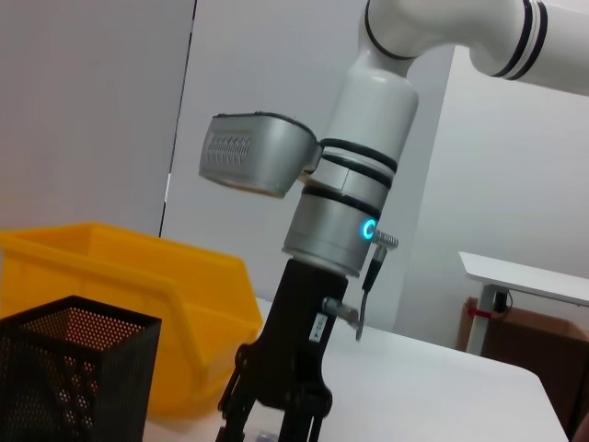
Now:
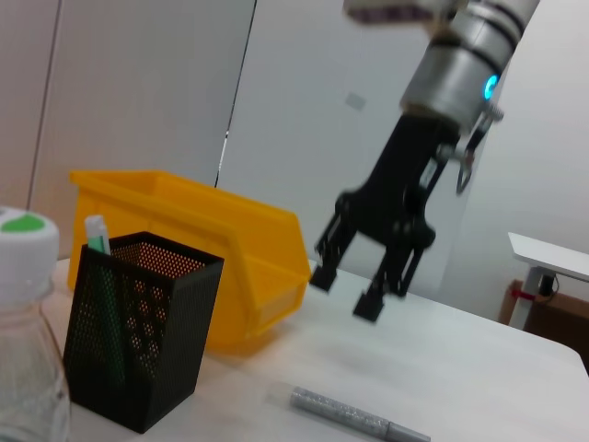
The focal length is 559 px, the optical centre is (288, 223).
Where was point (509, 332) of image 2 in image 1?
[467, 360]
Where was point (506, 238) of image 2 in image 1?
[458, 257]
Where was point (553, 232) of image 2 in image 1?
[502, 249]
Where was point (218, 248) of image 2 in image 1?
[158, 304]
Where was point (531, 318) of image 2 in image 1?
[488, 335]
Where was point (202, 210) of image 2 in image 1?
[142, 261]
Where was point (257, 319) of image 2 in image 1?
[204, 378]
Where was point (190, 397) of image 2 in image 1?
out of view
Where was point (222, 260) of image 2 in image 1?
[159, 320]
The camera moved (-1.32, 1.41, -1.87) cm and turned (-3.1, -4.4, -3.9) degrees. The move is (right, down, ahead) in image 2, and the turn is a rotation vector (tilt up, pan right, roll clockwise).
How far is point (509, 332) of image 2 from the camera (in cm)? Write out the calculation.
Same point in image 1: (467, 360)
Lens distortion: small
Corrected for the turn = (467, 360) rotated by (3.1, 4.4, 3.9) degrees = (504, 345)
Parallax in y = 345 - 332 = 13 px
Pixels from centre = 345 - 223 = 122 px
Depth = (focal length * move down - pixels from centre * move ahead) / parallax = (559 * 1.41 - 122 * (-1.87)) / 13 = (788.19 - (-228.14)) / 13 = 1016.33 / 13 = 78.2 cm
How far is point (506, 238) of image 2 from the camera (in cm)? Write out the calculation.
Same point in image 1: (458, 257)
Lens distortion: small
Corrected for the turn = (458, 257) rotated by (3.1, 4.4, 3.9) degrees = (504, 240)
Parallax in x = 504 - 506 = -2 px, too small to triangulate
Estimated depth: about 252.5 cm
